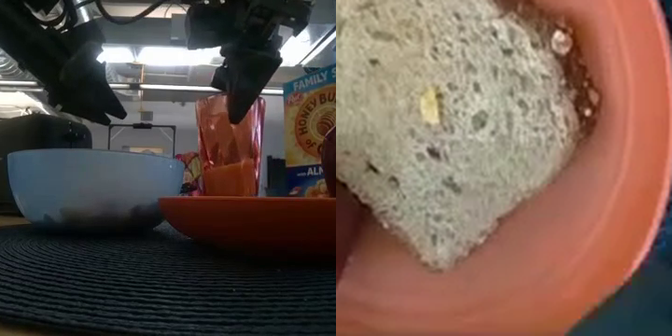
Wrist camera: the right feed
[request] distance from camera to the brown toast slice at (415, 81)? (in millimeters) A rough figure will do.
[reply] 242 mm
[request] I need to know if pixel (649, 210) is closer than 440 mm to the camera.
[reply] yep
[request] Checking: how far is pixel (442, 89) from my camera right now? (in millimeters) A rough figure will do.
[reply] 239 mm
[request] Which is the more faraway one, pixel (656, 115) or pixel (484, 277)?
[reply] pixel (484, 277)
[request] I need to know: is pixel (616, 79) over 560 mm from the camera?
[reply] nope
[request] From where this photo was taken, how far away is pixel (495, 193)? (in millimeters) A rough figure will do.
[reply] 243 mm
